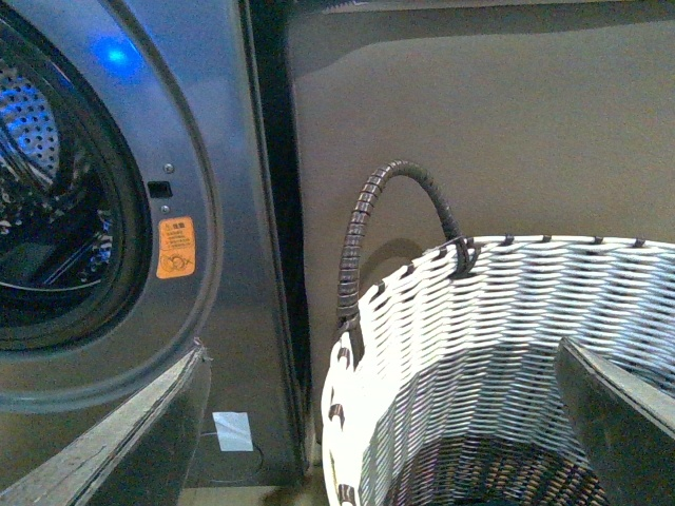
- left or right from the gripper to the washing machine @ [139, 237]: Left.
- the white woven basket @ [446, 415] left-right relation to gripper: Right.
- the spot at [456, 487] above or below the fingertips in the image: Below.
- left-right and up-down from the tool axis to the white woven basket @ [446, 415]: Right 11.0 centimetres, down 30.9 centimetres.
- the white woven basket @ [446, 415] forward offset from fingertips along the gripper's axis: 23.4 centimetres.
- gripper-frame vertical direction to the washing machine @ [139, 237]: Down.
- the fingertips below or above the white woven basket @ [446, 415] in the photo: Above.
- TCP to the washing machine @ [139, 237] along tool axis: 27.3 centimetres.
